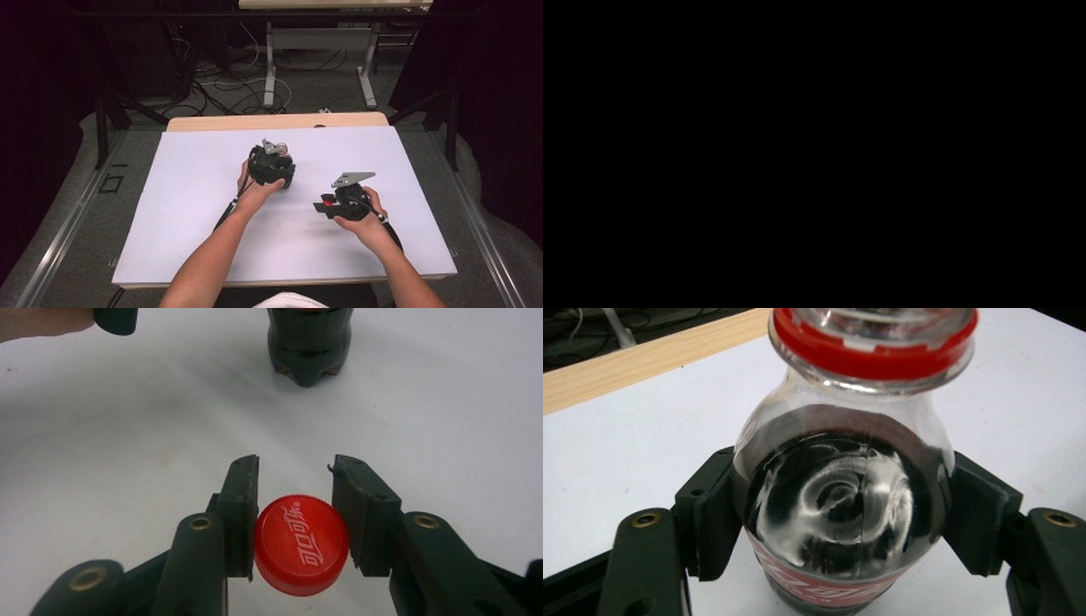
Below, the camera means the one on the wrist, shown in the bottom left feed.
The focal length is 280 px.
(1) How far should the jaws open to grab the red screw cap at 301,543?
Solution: Approx. 2.4 cm
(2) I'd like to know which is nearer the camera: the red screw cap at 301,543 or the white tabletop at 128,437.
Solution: The red screw cap
